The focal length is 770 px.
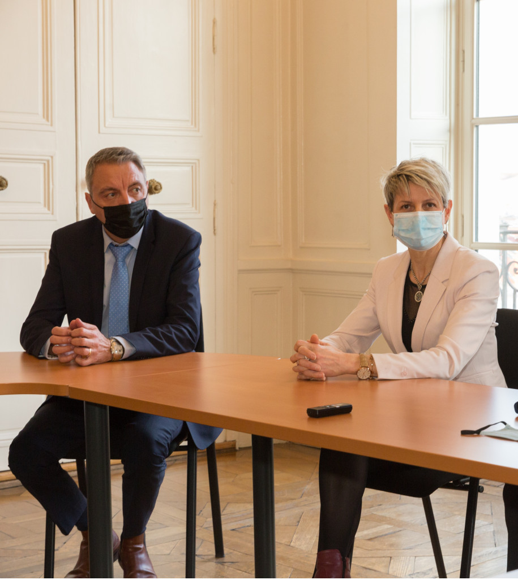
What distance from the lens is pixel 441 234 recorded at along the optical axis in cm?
228

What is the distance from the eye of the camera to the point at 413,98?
3.75 meters

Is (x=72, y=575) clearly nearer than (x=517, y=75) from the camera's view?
Yes

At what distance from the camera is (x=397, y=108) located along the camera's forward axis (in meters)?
3.69

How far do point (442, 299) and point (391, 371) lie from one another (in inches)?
16.5

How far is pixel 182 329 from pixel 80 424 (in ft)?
1.37

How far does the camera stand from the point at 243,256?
4.19 meters

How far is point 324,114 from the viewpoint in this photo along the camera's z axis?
13.3 feet

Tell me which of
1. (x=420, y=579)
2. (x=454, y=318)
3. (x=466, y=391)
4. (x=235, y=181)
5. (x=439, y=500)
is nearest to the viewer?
(x=466, y=391)

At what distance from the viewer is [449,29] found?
382 centimetres

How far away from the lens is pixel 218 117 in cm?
406

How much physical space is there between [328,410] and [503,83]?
2.76 m

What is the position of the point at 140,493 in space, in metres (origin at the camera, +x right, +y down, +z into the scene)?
(-0.33, 0.57, 2.15)

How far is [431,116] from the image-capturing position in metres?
3.80

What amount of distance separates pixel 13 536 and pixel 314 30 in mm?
2868

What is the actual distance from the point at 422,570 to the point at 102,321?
1.35m

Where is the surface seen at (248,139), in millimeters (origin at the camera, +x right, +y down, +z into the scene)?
(-55, -814, 4156)

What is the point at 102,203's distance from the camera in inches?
98.5

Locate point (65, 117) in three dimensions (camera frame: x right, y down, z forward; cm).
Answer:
(-92, -82, 367)

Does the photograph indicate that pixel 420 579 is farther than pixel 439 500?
No

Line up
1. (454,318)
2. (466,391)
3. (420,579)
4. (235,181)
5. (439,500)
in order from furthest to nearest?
(235,181) → (439,500) → (420,579) → (454,318) → (466,391)

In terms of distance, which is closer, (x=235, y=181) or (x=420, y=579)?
(x=420, y=579)

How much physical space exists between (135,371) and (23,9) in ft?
7.41
